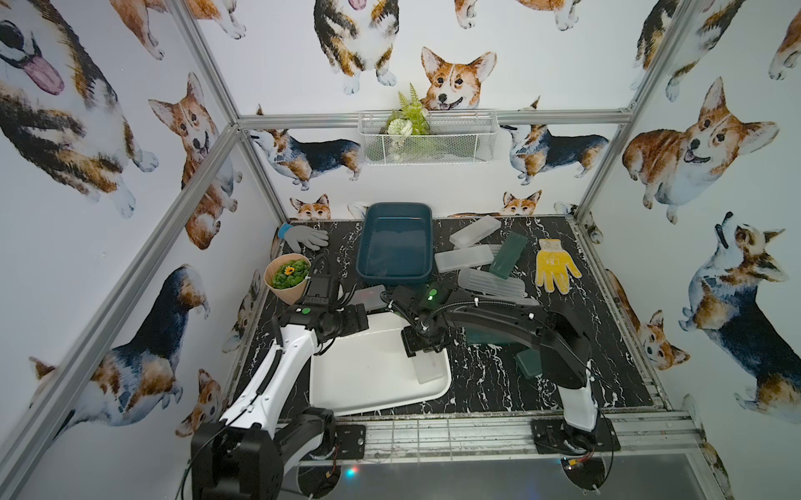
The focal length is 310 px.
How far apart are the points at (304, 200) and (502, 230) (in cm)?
77.8
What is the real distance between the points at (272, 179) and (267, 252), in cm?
27.1
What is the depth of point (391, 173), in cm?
113.9
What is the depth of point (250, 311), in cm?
103.1
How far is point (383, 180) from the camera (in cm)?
116.2
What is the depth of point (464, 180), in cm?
116.2
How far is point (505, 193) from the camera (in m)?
1.210
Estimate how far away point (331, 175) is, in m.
1.132
